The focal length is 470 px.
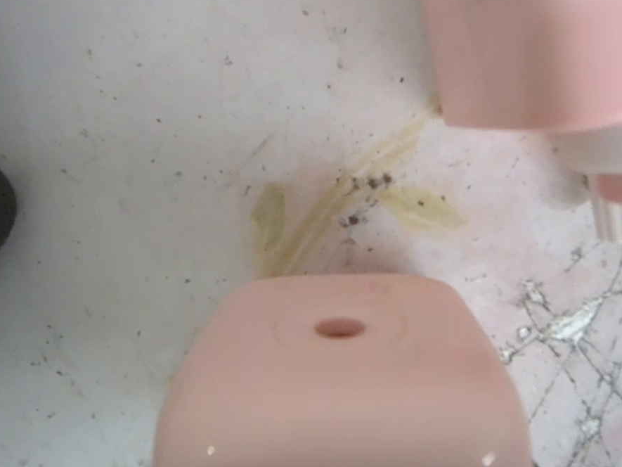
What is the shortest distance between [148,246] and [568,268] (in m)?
0.122

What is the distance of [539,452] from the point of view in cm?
14.5

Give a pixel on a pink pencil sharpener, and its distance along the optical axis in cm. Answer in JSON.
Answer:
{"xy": [336, 434], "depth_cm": 6.3}

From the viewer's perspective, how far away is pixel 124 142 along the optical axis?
5.37 inches

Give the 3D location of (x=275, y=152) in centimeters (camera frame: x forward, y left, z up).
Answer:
(13.4, 1.0, 2.2)

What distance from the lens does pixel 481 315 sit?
0.454 feet

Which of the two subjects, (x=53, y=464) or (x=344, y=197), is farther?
(x=53, y=464)

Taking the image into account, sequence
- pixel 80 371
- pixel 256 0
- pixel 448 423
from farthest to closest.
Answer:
pixel 80 371, pixel 256 0, pixel 448 423

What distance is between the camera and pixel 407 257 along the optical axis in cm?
13.7

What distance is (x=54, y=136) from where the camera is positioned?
0.451 ft

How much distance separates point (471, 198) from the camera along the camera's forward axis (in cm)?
13.2

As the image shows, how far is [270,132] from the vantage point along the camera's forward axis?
5.23 inches

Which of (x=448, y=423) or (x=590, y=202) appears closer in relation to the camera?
(x=448, y=423)

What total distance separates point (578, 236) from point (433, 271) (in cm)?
4.3

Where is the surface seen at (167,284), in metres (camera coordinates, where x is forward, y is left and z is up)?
(0.144, 0.041, -0.013)

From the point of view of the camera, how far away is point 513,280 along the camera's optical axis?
0.136 metres

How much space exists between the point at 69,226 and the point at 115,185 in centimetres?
1.8

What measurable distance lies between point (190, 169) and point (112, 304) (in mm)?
44
